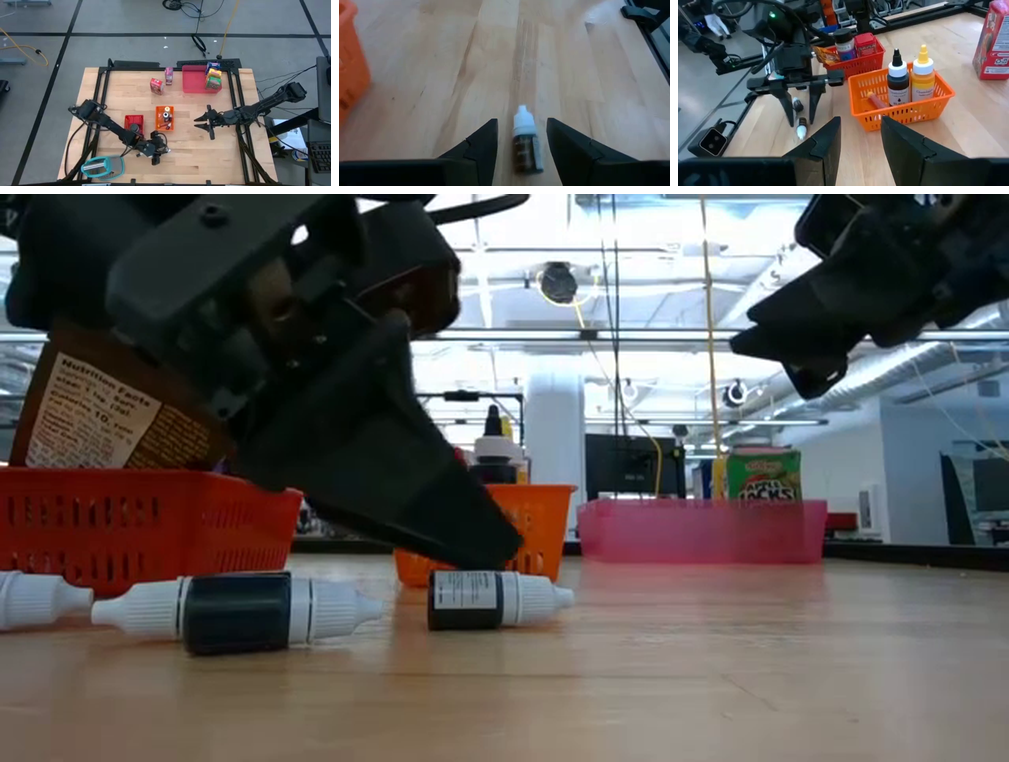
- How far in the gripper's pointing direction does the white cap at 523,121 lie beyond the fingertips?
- 0.7cm
